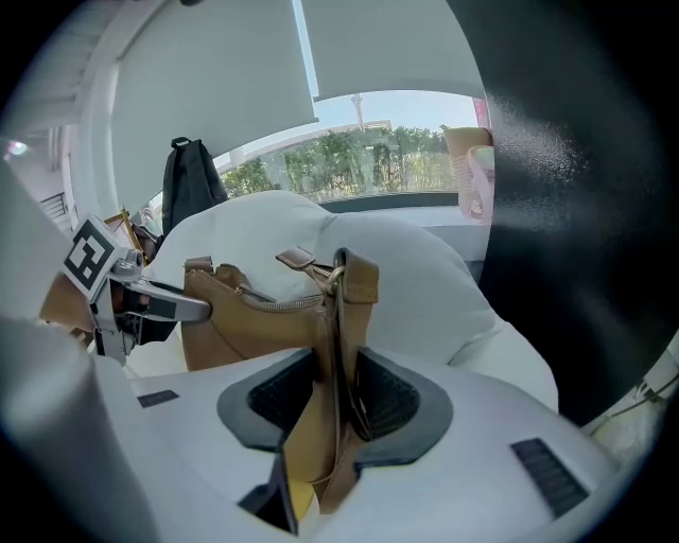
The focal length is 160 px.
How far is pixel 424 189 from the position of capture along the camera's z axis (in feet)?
1.813

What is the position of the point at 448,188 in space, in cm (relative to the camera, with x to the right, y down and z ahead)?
(44.8, -31.6, 54.0)

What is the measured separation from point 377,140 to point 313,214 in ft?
1.807

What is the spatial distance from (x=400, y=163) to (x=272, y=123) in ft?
1.723

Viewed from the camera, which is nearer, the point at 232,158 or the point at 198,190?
the point at 198,190

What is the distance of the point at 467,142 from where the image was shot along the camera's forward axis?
11.85 inches

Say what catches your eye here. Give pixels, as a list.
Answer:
- wide window [393, 158]

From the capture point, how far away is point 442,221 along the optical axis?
335 mm

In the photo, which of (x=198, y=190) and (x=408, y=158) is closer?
(x=198, y=190)

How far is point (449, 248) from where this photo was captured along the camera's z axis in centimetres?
17.4

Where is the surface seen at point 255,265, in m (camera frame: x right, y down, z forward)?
(-0.126, 0.000, 0.229)

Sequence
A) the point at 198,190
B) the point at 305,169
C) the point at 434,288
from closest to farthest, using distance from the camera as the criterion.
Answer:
the point at 434,288
the point at 198,190
the point at 305,169

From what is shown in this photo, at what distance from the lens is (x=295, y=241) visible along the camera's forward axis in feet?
0.750

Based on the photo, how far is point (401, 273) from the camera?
0.167 meters

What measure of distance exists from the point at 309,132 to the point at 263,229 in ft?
1.823

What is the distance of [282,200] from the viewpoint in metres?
0.248

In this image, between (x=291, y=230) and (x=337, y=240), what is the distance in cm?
7.5

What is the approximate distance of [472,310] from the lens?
0.144 meters
